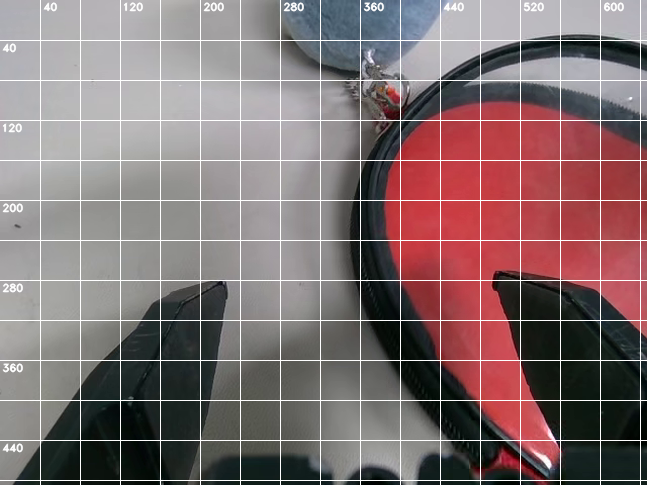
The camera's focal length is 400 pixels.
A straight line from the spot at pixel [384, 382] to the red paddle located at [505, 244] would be 6.5 cm long.
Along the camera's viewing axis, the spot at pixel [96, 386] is 6.0 cm out.
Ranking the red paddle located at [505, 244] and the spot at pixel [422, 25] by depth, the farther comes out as the spot at pixel [422, 25].
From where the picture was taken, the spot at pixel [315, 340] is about 13.4 cm away.
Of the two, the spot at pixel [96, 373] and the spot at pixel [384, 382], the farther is the spot at pixel [384, 382].
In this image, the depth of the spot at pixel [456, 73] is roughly 16.4 cm.
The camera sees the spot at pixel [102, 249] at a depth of 14.0 cm.
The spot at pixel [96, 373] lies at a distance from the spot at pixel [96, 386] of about 0.3 cm.
